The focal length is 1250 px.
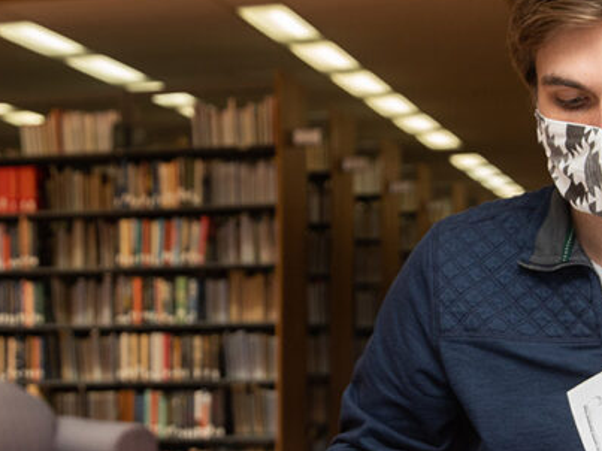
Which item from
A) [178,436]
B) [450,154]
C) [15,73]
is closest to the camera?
[178,436]

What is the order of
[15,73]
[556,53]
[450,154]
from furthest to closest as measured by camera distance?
[450,154] → [15,73] → [556,53]

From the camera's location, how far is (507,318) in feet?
5.36

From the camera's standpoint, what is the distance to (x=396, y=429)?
1.70 meters

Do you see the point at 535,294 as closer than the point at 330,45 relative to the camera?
Yes

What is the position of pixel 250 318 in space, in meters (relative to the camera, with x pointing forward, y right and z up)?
(6.91, -0.28, -0.52)

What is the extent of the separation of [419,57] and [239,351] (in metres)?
2.33

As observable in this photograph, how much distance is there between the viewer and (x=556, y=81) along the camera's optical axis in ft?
5.03

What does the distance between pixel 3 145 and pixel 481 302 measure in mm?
6142

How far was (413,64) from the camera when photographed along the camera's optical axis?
8234 mm

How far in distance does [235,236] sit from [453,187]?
22.3 feet

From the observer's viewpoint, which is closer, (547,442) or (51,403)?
(547,442)

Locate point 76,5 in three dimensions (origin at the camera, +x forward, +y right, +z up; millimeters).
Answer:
(6380, -1155, 1137)

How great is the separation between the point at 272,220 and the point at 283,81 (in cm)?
77

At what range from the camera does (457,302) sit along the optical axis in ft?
5.47

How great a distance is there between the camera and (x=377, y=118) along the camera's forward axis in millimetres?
10497

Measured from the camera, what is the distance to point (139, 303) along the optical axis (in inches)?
273

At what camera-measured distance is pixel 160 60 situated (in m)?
7.97

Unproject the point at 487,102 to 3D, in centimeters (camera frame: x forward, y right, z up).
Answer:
(975, 142, 94)

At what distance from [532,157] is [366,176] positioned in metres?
3.02

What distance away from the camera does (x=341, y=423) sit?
172 cm

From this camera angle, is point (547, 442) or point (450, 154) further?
point (450, 154)

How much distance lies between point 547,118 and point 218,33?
5.76m
